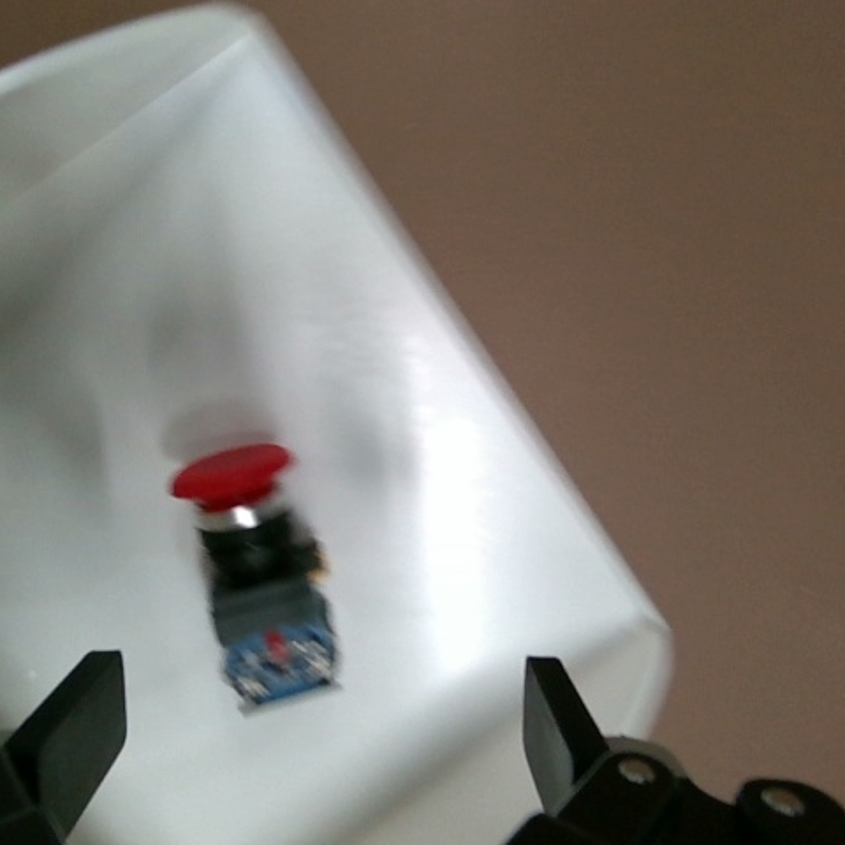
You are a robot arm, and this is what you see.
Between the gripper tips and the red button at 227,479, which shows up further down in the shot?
The gripper tips.
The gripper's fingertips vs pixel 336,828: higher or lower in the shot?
Higher.
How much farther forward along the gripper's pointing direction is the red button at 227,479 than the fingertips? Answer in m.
About 0.080 m.
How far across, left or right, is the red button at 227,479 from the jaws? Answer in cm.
Left by 4.0 cm.
